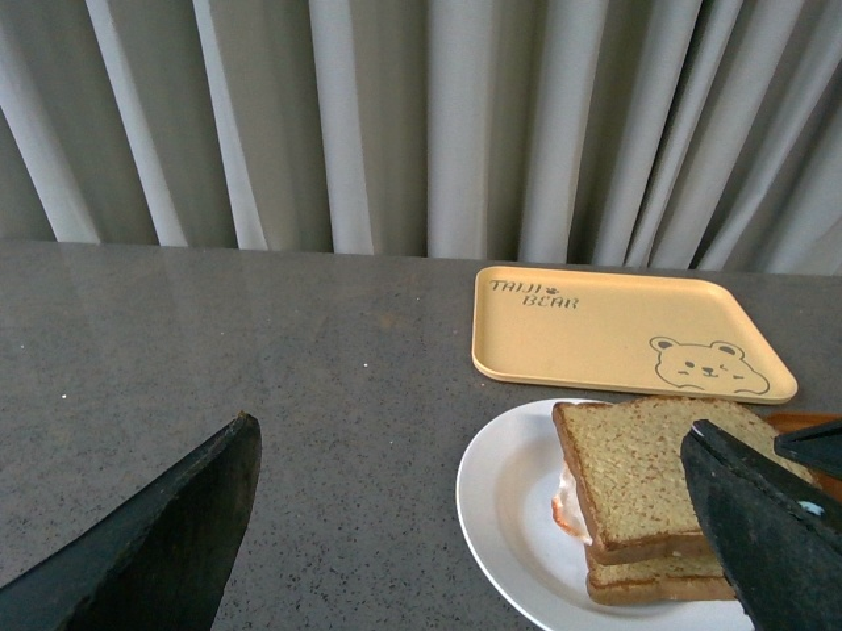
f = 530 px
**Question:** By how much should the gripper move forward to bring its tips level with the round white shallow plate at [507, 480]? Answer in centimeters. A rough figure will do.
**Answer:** Estimated 19 centimeters.

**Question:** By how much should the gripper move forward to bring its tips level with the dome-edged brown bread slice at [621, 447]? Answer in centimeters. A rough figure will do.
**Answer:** Estimated 18 centimeters.

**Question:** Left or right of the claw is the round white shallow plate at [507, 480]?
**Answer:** The answer is right.

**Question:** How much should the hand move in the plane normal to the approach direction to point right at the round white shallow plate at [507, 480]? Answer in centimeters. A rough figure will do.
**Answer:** Aligning the claw with the round white shallow plate at [507, 480] in gripper coordinates takes 5 centimeters to the right and 22 centimeters down.

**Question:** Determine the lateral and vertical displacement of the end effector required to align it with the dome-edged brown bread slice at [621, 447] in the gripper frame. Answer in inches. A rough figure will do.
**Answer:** Shift 5 inches to the right and 7 inches down.

